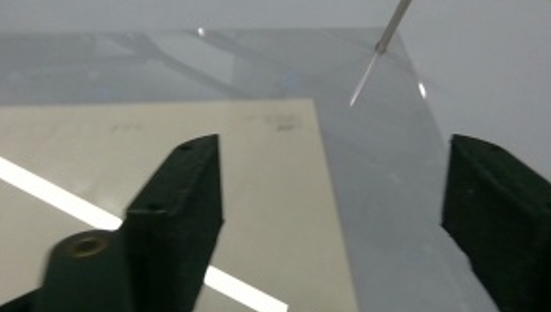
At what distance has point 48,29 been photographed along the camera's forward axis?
23.3cm

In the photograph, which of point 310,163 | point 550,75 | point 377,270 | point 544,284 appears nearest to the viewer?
point 544,284

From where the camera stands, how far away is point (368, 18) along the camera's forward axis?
27.8cm

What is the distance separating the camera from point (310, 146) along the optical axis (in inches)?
8.75

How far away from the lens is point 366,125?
9.27 inches

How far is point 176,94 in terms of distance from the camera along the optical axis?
0.225m

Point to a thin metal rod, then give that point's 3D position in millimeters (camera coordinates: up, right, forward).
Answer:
(391, 27), at (78, 71, 247)

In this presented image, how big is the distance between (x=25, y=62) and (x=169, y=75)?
7.2 centimetres

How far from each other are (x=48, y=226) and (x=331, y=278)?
4.94 inches

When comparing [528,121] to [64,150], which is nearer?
[64,150]

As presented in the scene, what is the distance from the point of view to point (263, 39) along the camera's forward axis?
0.254 meters

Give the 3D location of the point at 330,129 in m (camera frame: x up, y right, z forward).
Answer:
(0.015, 0.031, 0.230)

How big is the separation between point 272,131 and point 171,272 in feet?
0.510

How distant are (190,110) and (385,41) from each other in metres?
0.129

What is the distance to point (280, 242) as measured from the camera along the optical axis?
0.195 m

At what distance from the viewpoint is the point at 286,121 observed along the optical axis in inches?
8.95

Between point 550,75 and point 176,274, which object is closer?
point 176,274

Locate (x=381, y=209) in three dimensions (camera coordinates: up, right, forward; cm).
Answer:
(-2.7, 5.5, 21.2)
